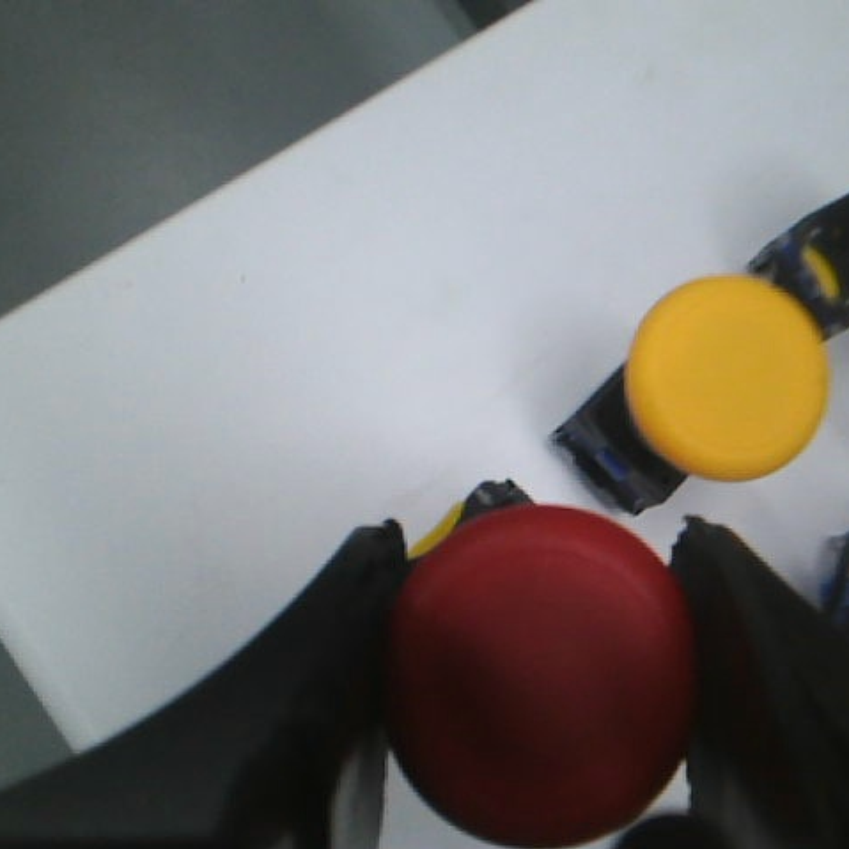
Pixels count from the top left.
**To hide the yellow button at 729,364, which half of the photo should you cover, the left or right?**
right

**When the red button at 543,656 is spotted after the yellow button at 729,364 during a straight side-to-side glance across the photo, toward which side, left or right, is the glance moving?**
left

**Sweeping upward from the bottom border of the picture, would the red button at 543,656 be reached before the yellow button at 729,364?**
yes

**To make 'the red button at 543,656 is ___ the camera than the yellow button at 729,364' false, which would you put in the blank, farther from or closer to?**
farther from

